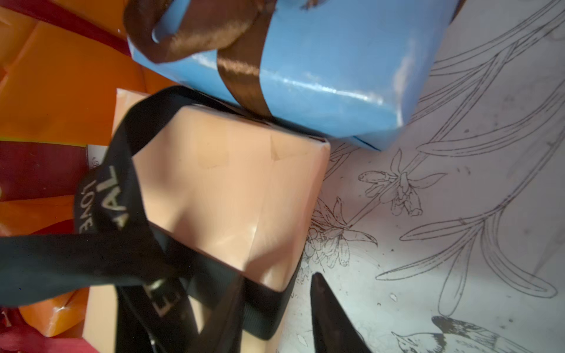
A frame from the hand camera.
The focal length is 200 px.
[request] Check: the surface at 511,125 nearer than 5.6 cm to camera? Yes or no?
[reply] No
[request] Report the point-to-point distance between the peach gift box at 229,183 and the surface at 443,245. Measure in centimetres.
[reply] 12.9 cm
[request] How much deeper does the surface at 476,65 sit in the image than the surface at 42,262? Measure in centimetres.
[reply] 4.4 cm
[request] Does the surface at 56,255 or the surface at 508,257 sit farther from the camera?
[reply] The surface at 508,257
